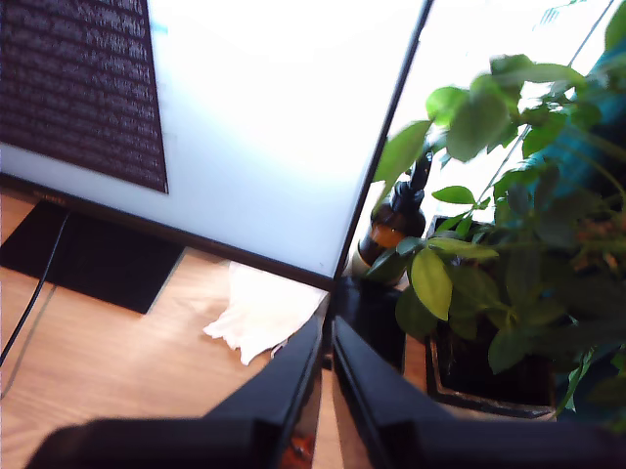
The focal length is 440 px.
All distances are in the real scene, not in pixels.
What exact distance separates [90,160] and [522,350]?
367mm

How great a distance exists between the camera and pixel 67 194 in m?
0.405

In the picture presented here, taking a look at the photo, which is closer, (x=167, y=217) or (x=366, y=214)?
(x=167, y=217)

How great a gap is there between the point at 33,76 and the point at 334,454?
40.3cm

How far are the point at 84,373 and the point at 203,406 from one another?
121 millimetres

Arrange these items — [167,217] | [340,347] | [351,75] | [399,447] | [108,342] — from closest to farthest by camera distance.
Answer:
[399,447]
[340,347]
[351,75]
[167,217]
[108,342]

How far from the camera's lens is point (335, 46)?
0.243m

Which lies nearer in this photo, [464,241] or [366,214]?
[464,241]

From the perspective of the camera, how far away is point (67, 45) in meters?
0.288

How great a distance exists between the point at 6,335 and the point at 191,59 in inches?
14.15

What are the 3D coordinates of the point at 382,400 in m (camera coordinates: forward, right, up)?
(0.084, 0.012, -0.031)

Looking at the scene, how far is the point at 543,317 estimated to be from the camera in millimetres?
312

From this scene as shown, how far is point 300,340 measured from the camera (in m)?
0.112

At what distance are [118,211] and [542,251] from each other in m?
0.349

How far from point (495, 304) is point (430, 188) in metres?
0.160

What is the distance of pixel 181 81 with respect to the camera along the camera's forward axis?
28.4 centimetres

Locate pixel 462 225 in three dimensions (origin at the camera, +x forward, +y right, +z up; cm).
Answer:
(37.5, 12.0, 0.8)

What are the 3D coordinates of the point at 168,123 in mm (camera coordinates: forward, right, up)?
(313, -105, 78)

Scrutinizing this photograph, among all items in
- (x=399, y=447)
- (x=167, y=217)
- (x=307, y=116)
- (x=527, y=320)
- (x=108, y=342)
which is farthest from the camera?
(x=108, y=342)

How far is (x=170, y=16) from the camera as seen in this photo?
25.4cm

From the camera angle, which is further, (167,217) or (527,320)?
(167,217)

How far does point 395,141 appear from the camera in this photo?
30.6cm

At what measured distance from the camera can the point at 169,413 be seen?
42.6 centimetres
